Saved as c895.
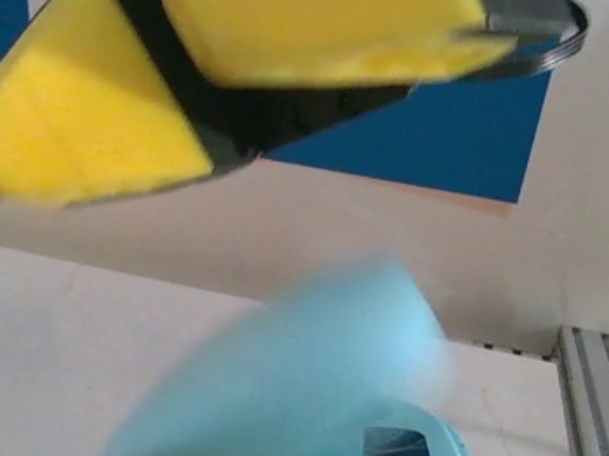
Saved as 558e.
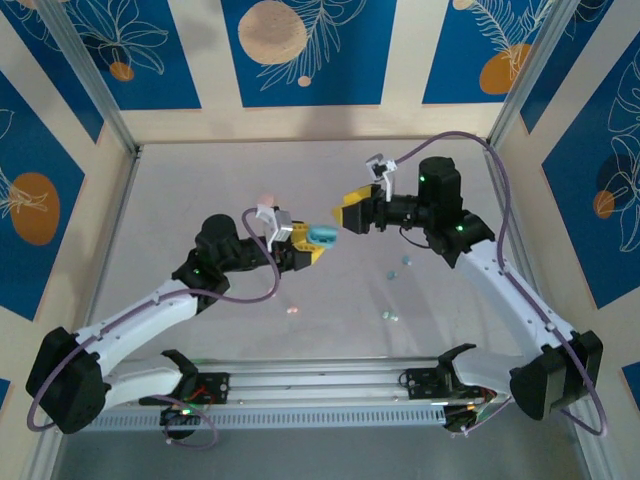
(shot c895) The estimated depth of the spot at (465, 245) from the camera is 0.716 m.
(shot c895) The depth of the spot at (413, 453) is 0.078 m.
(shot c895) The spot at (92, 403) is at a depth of 0.535 m.
